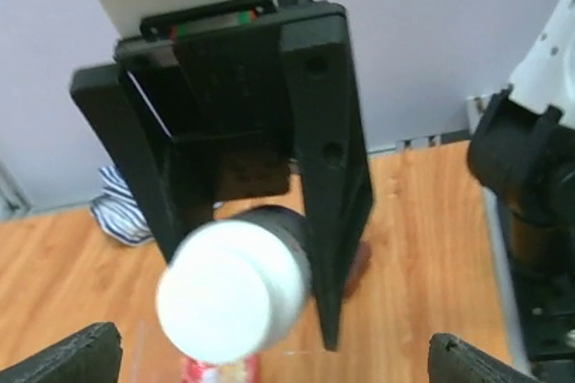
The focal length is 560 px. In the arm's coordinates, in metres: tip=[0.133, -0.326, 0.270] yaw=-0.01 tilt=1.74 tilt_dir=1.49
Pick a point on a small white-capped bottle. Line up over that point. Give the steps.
Small white-capped bottle: pixel (232, 296)
Where the gripper would land: below the picture
Gap right in the picture: about -0.013 m
Gap up in the picture: about 0.026 m
Picture right, in the arm's axes = (cos(yaw), sin(yaw)) = (cos(-0.01), sin(-0.01)) = (1.000, -0.010)
Picture up, in the arm's axes = (-sin(yaw), cos(yaw)) = (0.010, 1.000)
Move = gap right * picture right + gap up * picture up = -0.013 * (1.000, -0.010) + 0.026 * (0.010, 1.000) = (-0.013, 0.026) m
Goal = tip + move = (0.133, -0.326) + (-0.013, 0.026) = (0.120, -0.300) m
Distance to move = sqrt((-0.013)^2 + 0.026^2) = 0.029 m
Lined up already (within 0.02 m)? 0.029 >= 0.02, so no
